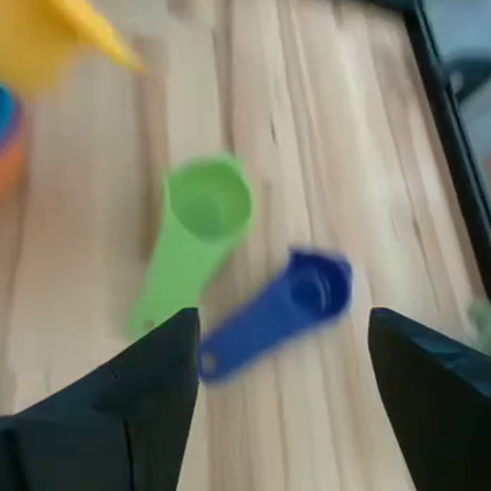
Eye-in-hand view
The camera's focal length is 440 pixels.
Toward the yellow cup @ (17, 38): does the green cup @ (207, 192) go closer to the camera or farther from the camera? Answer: closer
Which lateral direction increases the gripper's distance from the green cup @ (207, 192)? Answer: right
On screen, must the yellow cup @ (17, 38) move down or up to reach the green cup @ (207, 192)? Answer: down
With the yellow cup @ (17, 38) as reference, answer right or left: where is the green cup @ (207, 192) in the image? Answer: right
